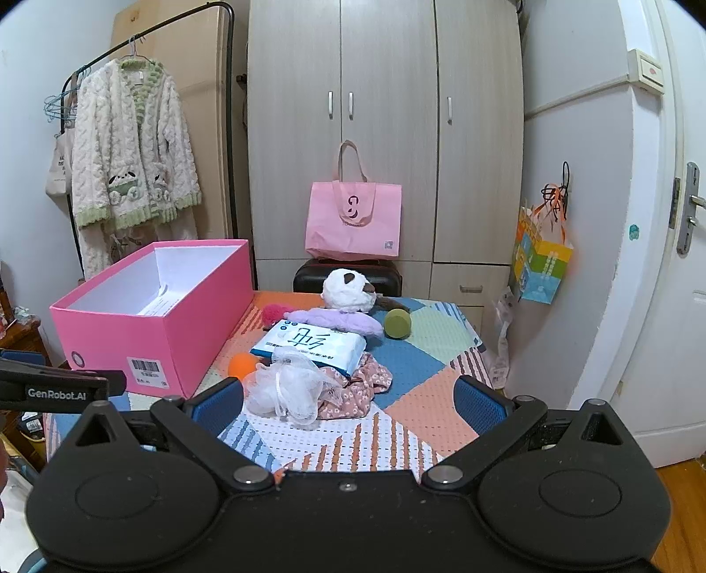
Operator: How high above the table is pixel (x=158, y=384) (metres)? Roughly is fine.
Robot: 0.02 metres.
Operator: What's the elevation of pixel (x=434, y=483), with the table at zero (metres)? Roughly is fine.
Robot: 0.19 metres.
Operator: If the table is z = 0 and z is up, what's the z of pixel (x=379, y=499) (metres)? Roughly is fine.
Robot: 0.19 metres.
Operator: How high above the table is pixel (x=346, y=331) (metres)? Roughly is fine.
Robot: 0.04 metres.
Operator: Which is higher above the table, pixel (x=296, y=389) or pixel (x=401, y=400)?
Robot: Pixel (x=296, y=389).
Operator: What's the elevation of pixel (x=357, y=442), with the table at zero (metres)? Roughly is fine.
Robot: 0.00 metres.
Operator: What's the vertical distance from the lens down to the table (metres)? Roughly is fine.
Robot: 0.24 metres.
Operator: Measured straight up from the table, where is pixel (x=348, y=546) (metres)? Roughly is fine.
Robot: 0.19 metres.
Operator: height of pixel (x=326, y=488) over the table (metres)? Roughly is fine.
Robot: 0.19 metres.
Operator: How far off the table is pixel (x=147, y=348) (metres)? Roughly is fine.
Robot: 0.07 metres.
